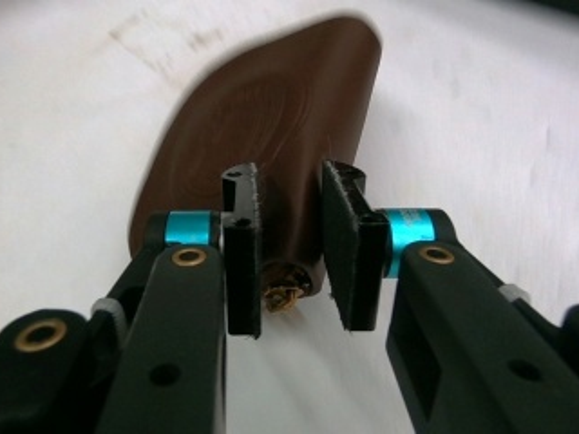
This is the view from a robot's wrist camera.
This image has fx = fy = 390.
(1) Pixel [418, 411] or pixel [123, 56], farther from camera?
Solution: Pixel [123, 56].
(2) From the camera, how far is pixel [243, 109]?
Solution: About 15.0 cm.
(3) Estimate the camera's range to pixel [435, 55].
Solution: About 19.1 cm.
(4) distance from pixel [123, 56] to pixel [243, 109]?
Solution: About 14.6 cm.
